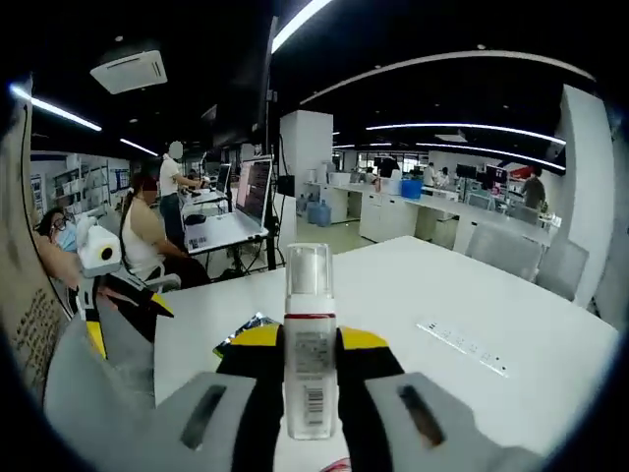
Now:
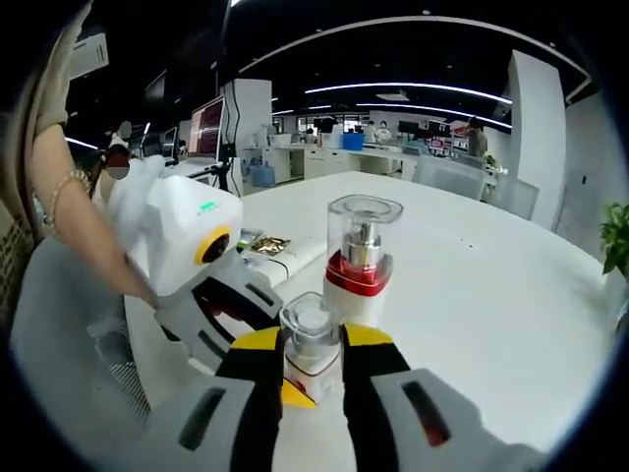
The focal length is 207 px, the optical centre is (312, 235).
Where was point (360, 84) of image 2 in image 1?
[419, 123]
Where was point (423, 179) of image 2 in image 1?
[476, 251]
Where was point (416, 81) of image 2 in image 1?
[473, 121]
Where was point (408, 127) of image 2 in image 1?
[466, 171]
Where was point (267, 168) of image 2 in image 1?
[324, 207]
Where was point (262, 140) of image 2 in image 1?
[321, 177]
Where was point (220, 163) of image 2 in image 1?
[265, 232]
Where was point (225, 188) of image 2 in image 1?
[271, 251]
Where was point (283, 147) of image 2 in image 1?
[342, 186]
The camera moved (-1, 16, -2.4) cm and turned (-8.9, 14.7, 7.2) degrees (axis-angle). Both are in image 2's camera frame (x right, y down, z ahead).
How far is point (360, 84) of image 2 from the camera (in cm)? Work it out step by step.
Match in image 1: (419, 123)
Lens distortion: too large to triangulate
Depth by eye ≈ 389.3 cm
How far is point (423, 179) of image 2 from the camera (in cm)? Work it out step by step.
Match in image 1: (476, 251)
Lens distortion: too large to triangulate
Depth by eye ≈ 105.1 cm
